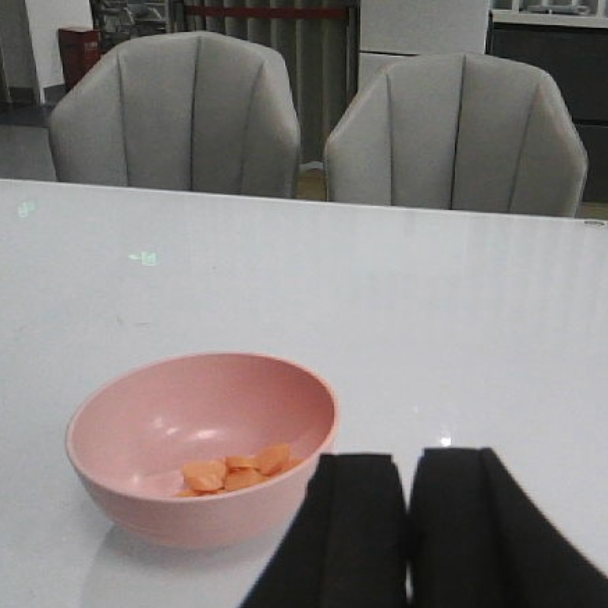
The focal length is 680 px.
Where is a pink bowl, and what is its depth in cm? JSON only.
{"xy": [174, 412], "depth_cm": 41.0}
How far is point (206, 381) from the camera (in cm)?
41.7
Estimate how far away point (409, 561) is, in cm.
9.9
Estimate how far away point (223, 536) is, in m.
0.313
